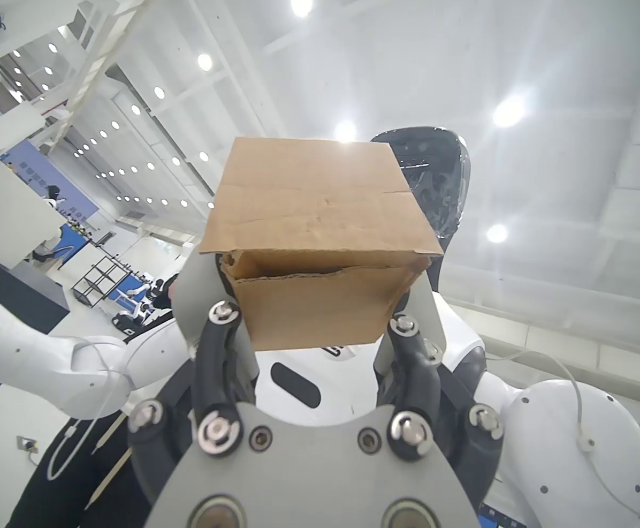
The surface at <83, 144> has a depth from the camera of 8.65 m.
Seen from the camera, the surface at <515, 130> lies at a depth of 5.95 m.
Measured in 3D, the distance from the surface at <293, 88> to the surface at <83, 144> is 8.22 m.
From where the picture was taken, the surface at <574, 307> is about 7.37 m away.
The surface at <293, 88> lies at roughly 6.83 m from the camera.
The direct distance between the surface at <574, 307> and the surface at <515, 130> works out to 5.60 m.
Of the surface at <118, 273> and the surface at <579, 65>, the shallower in depth is the surface at <579, 65>.
